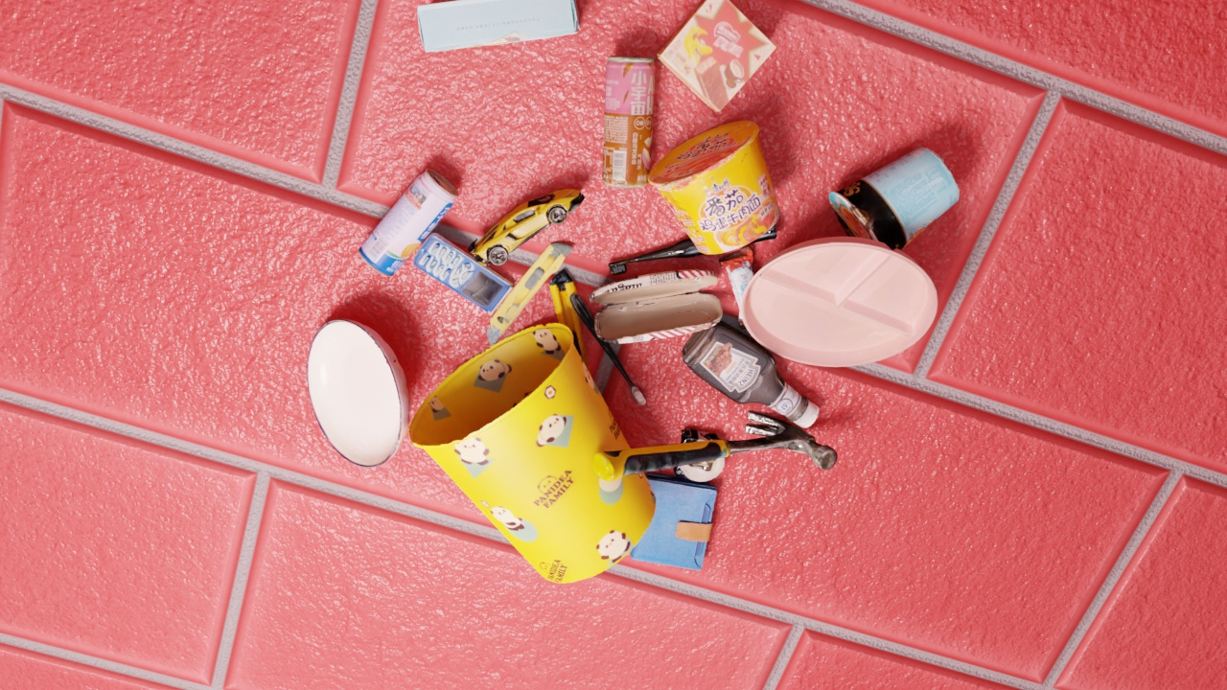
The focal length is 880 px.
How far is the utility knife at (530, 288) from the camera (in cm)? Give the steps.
Edges: (570, 243), (487, 337)
True size across the line of sight ≈ 16.0 cm
Size in the image = √((570 − 487)² + (337 − 243)²) = 125 px
Depth = focal length × true size ÷ size in the image = 880 × 16.0 ÷ 125 = 112.6 cm
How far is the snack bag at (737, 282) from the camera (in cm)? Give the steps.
Edges: (719, 259), (741, 317)
True size across the line of sight ≈ 7.8 cm
Size in the image = √((741 − 719)² + (317 − 259)²) = 62 px
Depth = focal length × true size ÷ size in the image = 880 × 7.8 ÷ 62 = 110.7 cm
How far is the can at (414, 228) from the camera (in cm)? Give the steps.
Edges: (444, 177), (372, 266)
True size across the line of sight ≈ 14.0 cm
Size in the image = √((444 − 372)² + (266 − 177)²) = 114 px
Depth = focal length × true size ÷ size in the image = 880 × 14.0 ÷ 114 = 108.1 cm
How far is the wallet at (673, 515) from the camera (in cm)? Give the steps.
Edges: (683, 477), (665, 565)
True size across the line of sight ≈ 12.4 cm
Size in the image = √((683 − 665)² + (565 − 477)²) = 90 px
Depth = focal length × true size ÷ size in the image = 880 × 12.4 ÷ 90 = 121.2 cm
